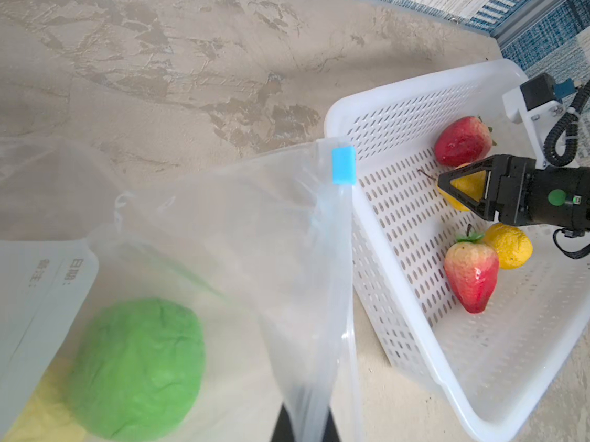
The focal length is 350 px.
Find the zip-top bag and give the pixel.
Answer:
(248, 241)

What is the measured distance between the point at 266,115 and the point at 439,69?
0.337 meters

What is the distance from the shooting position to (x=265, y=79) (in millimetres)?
380

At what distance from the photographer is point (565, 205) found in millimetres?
326

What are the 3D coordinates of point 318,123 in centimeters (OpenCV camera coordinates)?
(2.7, -10.5, 39.7)

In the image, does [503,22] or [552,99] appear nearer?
[552,99]

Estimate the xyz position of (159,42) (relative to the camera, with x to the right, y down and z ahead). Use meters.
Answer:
(-0.129, -0.161, 0.338)

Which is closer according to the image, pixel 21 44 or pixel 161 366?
pixel 161 366

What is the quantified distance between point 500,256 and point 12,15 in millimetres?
523

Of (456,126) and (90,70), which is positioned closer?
(90,70)

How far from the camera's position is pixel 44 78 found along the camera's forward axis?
0.284m

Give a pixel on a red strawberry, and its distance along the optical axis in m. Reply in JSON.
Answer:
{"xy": [462, 142], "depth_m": 0.436}

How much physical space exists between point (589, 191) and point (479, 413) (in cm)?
21.5

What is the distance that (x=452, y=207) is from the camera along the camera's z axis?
45.3cm

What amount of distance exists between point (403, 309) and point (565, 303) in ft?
0.782

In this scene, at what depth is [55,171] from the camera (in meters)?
0.268

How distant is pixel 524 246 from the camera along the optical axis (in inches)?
15.81

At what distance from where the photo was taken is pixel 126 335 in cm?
18.2

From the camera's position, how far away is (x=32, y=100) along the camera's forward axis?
27.5 cm

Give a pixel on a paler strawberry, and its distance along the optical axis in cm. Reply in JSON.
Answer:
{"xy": [472, 276], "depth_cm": 37.1}

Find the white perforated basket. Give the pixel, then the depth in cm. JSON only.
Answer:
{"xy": [411, 86], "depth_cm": 31.6}
